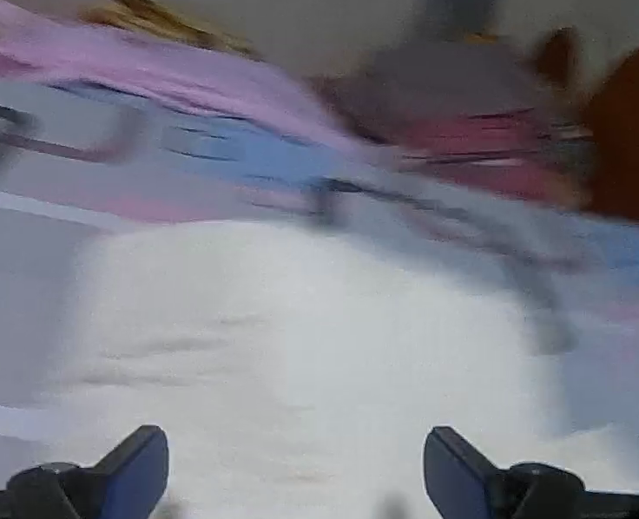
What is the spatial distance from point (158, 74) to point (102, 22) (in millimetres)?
782

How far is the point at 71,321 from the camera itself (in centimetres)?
40.1

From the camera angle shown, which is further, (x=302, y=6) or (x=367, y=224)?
(x=302, y=6)

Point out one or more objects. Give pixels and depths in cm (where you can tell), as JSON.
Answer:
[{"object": "pink blanket", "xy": [73, 54], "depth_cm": 83.4}, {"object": "cream-white garment", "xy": [316, 358]}]

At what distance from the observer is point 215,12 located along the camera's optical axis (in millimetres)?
1872

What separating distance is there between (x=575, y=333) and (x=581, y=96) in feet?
4.68

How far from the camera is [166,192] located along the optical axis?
1.916 feet

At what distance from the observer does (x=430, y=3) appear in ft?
6.48

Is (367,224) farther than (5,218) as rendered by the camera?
Yes

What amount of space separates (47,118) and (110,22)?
977 mm

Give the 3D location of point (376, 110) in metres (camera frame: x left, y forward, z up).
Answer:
(-0.152, 1.689, 0.396)

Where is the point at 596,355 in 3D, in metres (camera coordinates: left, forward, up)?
(-0.268, 0.581, -0.090)

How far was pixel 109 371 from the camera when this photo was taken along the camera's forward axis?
0.37m

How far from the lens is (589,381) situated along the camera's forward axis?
21.27 inches

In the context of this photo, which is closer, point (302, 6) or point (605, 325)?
point (605, 325)

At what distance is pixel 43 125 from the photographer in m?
0.62

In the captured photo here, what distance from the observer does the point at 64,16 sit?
176.1 centimetres

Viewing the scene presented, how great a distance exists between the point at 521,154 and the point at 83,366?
1.36 m
